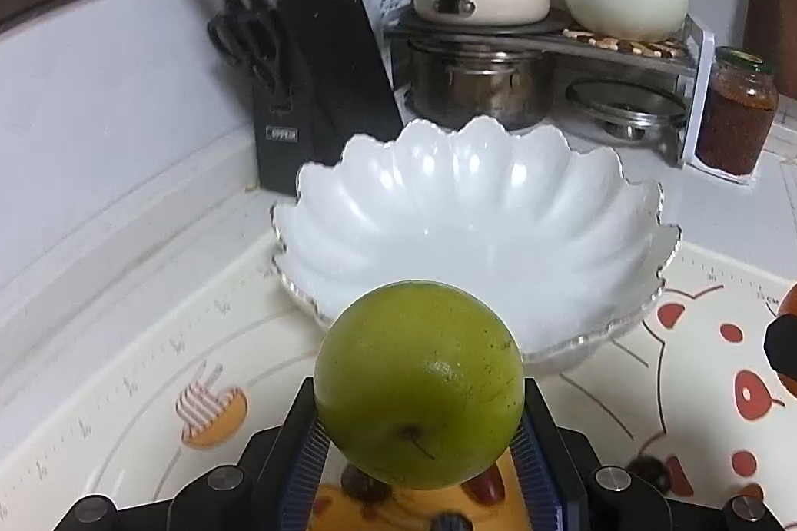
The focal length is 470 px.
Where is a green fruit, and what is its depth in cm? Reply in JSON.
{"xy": [416, 379], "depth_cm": 8.9}
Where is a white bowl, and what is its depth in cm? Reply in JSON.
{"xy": [540, 227], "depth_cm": 39.9}
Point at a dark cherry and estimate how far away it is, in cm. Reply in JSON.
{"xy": [451, 529], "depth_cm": 20.5}
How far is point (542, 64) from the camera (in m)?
0.531
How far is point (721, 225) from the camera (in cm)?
40.8
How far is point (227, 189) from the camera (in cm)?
47.9
